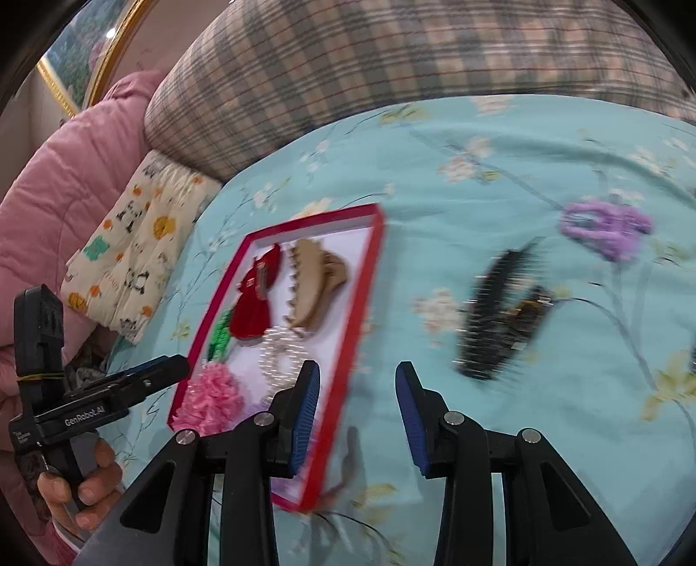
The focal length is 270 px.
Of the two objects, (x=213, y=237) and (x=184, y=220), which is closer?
(x=213, y=237)

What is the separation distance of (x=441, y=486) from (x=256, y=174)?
0.530 m

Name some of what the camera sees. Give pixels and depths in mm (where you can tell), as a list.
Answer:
- purple flower clip (605, 231)
- comb clip (496, 318): 177 mm

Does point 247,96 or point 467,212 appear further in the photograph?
point 247,96

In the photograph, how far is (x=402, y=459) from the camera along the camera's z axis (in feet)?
0.503

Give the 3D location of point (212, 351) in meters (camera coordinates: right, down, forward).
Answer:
(-0.158, 0.060, 0.274)

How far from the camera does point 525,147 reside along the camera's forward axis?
8.29 inches

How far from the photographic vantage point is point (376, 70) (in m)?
0.288

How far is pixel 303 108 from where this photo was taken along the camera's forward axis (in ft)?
1.221

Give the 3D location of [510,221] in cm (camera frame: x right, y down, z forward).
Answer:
(14.8, -7.1, 21.1)

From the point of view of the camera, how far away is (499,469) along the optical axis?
0.062 metres

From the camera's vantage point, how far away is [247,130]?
0.421 m

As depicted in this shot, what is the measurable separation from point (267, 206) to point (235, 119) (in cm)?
22.2

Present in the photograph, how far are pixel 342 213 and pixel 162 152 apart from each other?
598 mm

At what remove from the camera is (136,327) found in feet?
1.384

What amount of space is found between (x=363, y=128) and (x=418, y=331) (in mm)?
303

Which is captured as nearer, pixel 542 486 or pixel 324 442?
pixel 542 486

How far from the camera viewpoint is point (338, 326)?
23.3 cm
